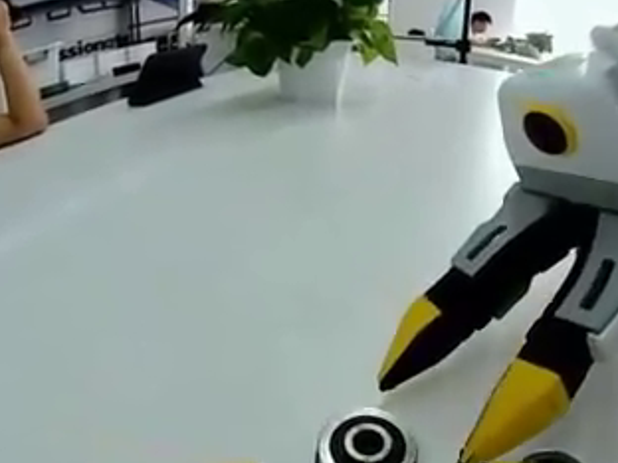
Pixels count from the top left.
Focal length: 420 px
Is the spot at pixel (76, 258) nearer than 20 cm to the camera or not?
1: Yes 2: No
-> 2
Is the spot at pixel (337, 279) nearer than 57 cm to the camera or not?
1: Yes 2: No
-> 1
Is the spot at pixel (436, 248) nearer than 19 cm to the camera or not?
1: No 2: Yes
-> 1
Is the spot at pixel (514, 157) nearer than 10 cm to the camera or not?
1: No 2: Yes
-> 1
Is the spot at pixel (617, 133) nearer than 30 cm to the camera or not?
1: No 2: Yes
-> 2
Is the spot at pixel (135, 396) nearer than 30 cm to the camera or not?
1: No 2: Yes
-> 2
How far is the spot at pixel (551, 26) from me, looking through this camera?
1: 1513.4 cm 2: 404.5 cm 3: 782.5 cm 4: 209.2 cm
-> 2
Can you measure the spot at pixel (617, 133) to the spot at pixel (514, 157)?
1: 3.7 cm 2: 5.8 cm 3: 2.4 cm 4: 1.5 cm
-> 2
